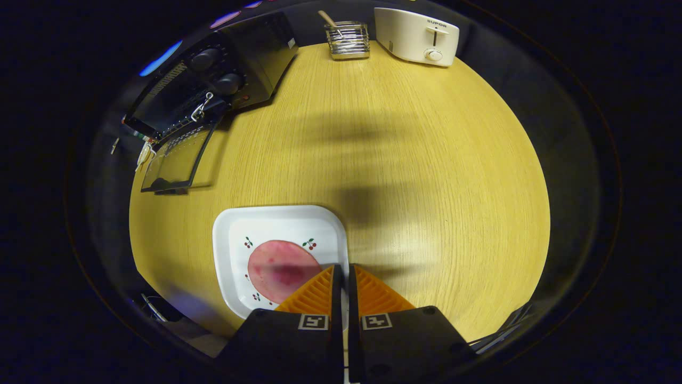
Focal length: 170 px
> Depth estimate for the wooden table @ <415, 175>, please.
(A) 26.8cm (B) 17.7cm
B
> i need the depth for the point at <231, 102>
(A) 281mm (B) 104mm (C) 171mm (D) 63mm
C
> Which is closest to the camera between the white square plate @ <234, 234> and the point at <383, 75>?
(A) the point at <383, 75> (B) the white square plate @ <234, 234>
B
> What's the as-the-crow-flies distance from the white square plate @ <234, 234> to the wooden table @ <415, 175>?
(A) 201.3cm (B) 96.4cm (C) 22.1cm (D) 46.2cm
C
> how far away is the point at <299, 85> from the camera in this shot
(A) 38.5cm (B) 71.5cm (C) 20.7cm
C
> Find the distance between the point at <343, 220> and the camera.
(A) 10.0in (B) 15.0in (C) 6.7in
C
